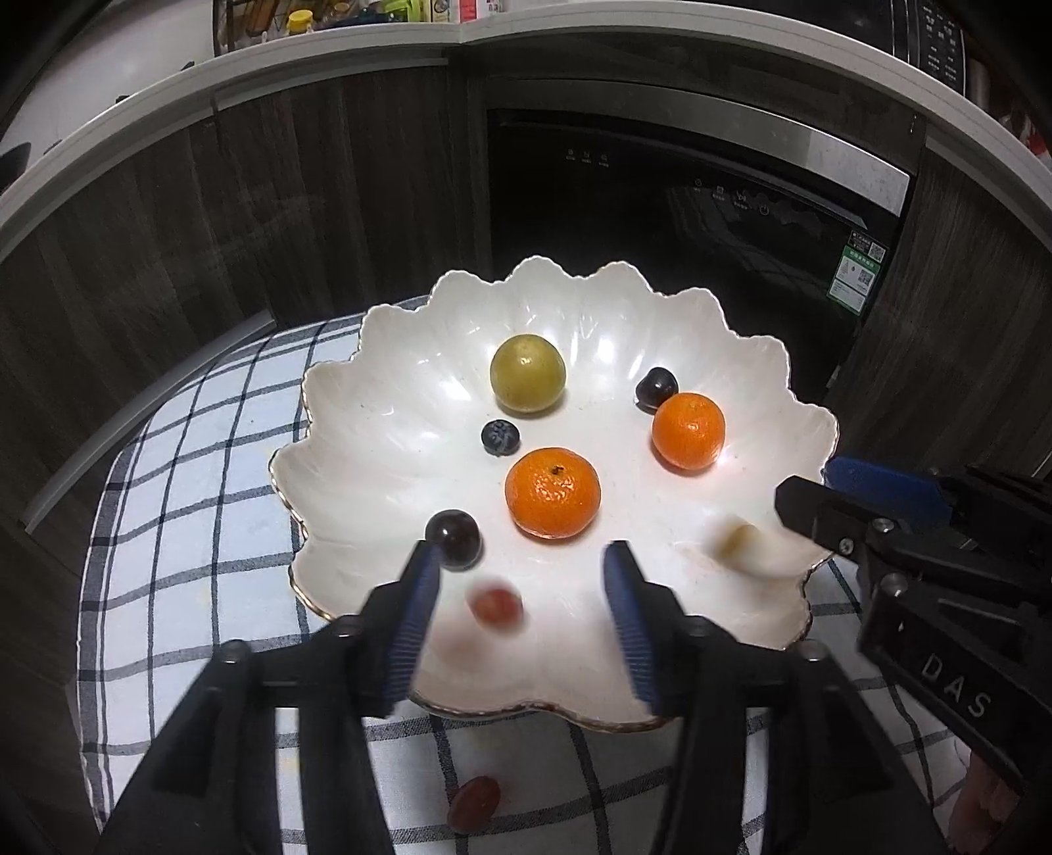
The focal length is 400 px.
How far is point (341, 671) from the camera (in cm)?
6.0
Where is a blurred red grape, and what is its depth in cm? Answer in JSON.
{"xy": [498, 607], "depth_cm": 18.0}
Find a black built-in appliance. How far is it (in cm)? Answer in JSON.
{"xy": [691, 218], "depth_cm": 40.1}
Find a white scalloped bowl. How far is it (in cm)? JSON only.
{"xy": [369, 421], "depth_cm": 23.0}
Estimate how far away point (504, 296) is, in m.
0.277
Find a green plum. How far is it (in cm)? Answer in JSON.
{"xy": [528, 373], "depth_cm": 23.9}
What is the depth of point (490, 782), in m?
0.125
